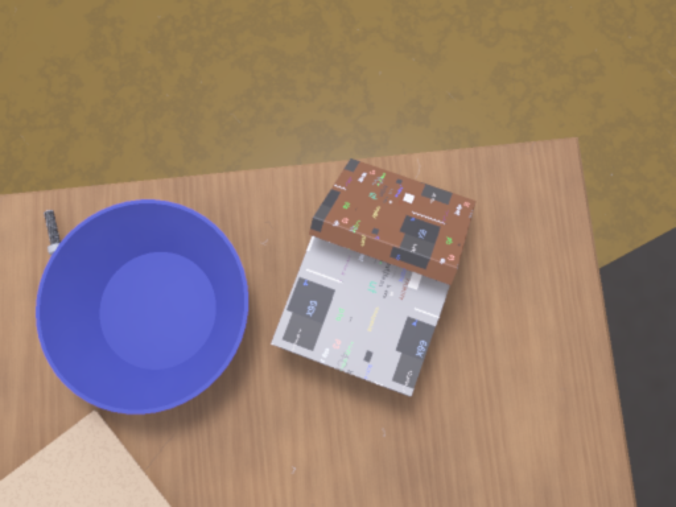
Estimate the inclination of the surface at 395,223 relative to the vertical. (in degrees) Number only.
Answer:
45
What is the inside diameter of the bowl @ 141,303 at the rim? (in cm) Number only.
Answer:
11
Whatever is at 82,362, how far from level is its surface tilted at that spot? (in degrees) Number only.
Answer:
54
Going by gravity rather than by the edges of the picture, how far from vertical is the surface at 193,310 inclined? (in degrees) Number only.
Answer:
90
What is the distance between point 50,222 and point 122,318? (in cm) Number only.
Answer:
7
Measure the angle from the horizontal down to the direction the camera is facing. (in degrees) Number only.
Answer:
79
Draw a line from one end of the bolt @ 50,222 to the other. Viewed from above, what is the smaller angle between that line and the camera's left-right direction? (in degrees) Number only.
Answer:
74
